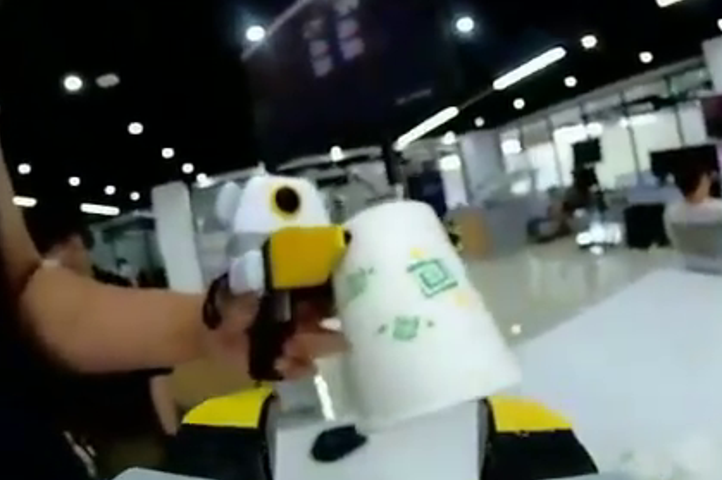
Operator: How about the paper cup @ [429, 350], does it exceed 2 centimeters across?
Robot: Yes
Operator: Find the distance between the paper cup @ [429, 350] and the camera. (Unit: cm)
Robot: 10.8 centimeters
